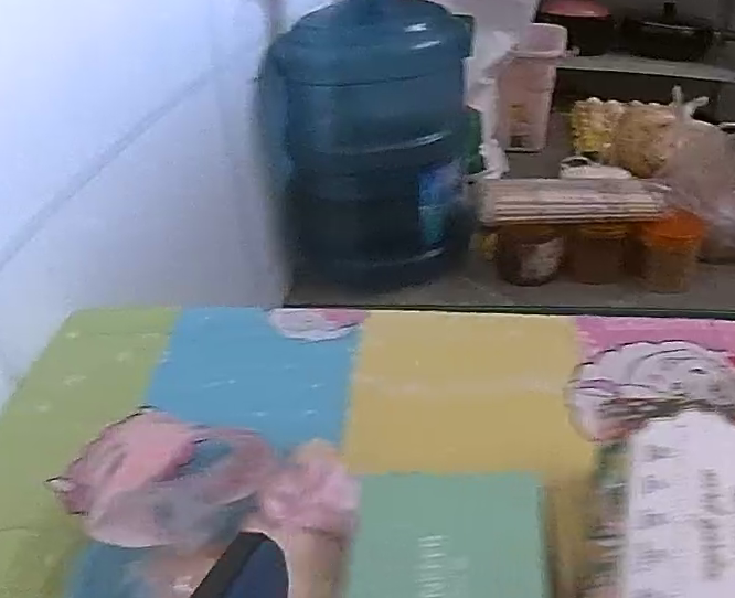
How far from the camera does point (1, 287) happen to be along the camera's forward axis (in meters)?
0.413

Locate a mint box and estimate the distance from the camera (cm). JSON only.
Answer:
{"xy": [443, 588], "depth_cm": 19.1}

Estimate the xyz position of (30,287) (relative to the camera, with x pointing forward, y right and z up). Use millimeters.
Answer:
(444, -245, 12)

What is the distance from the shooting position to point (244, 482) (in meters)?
0.253

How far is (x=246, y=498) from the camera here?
0.827 ft

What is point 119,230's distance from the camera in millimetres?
563

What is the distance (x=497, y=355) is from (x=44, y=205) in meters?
0.341

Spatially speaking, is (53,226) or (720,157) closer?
(53,226)

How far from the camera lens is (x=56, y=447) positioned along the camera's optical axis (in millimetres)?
364

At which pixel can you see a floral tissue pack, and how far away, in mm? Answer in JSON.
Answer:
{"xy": [691, 565], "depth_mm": 188}

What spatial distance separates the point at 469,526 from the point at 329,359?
7.83 inches

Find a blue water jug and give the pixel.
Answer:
[371,145]

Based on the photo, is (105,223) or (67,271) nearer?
(67,271)

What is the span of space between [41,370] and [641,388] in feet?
1.263

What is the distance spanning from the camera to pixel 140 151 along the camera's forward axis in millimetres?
589

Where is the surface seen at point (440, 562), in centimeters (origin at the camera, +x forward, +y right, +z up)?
(19.9, 2.1, -8.2)

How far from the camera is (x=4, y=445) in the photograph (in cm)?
37.3

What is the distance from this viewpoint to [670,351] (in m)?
0.364

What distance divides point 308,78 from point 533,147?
0.651 m
